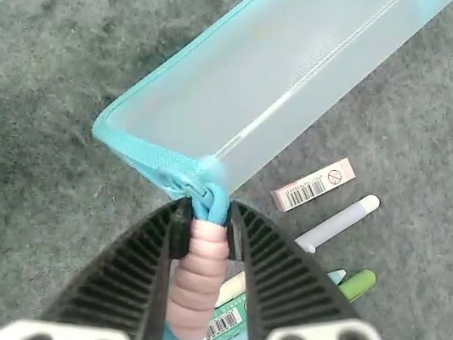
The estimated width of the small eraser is 0.6 inches.
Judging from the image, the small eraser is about 2.4 inches long.
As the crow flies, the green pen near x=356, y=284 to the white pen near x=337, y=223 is 1.8 inches.
